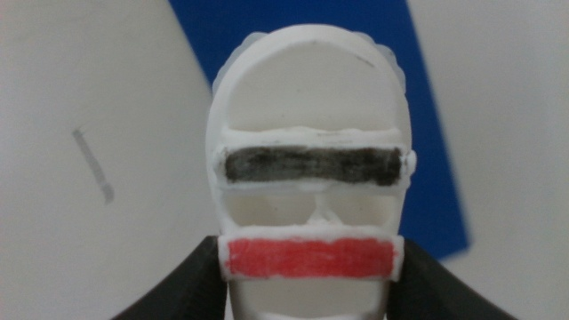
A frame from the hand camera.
depth of the point at (347,62) = 9.2 centimeters
range to the point at (420,292) = 9.3 centimeters
distance from camera to the point at (350,160) = 8.8 centimeters
farthest of the point at (236,275) and the point at (122,108) = the point at (122,108)
range to the point at (166,256) = 21.3 centimeters
the point at (347,62) distance from the point at (144,260) = 16.5 centimeters
distance from camera to the point at (144,260) = 21.2 centimeters
